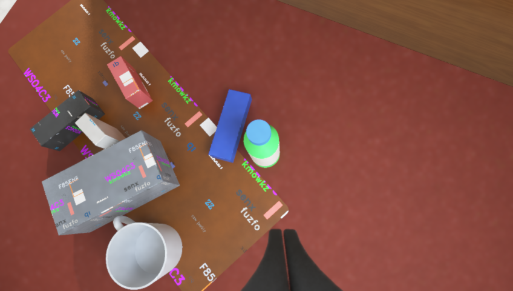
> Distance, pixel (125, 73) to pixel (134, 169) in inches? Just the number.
7
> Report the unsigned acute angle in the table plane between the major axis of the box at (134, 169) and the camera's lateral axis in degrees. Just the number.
27
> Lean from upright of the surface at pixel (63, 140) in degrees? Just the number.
0
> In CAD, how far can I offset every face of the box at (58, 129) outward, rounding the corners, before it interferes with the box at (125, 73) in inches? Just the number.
2
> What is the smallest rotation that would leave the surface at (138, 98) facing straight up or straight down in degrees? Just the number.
90
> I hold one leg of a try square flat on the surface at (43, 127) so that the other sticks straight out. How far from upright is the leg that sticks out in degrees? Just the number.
0
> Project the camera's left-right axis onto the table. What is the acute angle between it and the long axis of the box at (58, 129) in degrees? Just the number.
41
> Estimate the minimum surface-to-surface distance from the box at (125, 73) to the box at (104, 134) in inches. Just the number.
2
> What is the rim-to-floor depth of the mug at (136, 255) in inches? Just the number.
3
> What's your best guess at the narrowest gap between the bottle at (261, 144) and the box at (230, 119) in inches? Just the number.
1
